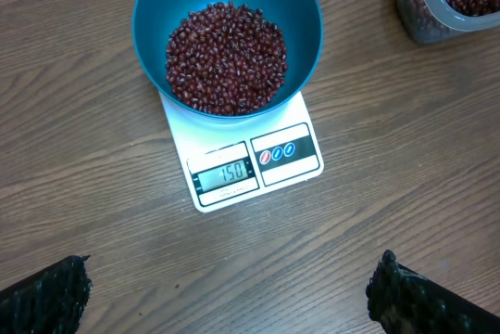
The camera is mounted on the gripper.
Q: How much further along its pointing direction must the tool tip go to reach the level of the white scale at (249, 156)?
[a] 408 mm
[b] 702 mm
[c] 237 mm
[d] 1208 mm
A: c
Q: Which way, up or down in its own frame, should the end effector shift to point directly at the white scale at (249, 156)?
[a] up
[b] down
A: b
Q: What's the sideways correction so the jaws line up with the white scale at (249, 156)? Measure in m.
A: Right: 0.016 m
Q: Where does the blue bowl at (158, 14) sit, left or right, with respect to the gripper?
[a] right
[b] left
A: b
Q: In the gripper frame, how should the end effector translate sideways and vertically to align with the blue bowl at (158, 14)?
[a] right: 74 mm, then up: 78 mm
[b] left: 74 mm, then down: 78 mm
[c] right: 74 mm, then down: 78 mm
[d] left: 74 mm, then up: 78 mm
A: d
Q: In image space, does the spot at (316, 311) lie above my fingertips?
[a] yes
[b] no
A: b
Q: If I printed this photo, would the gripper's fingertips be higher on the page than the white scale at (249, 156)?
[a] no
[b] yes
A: a
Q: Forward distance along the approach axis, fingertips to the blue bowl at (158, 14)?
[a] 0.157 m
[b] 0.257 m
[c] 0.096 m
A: b
